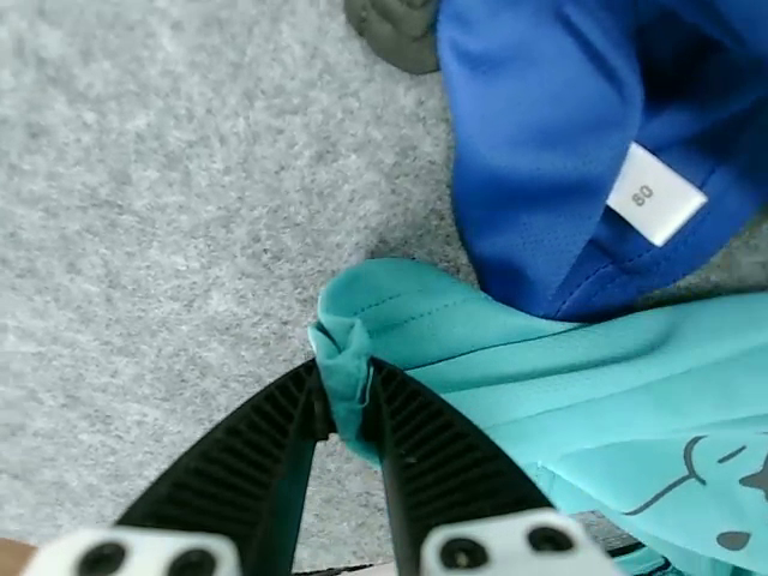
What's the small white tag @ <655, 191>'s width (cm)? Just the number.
1.7
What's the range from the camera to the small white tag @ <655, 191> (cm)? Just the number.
11.5
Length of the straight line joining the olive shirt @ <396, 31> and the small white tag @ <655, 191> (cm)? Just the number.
6.3
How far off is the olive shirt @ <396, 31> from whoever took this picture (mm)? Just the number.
104
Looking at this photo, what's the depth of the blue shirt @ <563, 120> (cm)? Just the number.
11.3
